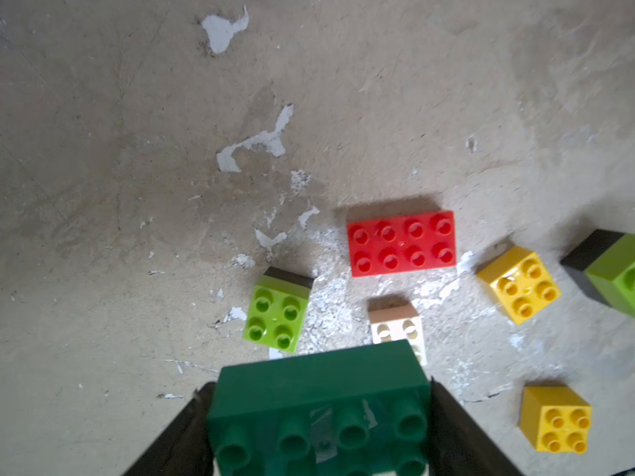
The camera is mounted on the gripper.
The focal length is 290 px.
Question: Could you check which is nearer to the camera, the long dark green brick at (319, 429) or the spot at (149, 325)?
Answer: the long dark green brick at (319, 429)

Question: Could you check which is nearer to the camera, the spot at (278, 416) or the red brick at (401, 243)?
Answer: the spot at (278, 416)

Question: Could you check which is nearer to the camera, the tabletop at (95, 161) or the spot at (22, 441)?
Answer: the tabletop at (95, 161)

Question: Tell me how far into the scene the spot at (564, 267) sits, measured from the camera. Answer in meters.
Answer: 0.183 meters

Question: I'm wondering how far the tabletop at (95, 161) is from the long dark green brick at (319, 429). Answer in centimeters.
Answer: 21.3 centimeters

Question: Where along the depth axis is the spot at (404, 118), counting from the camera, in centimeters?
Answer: 18.0 centimeters

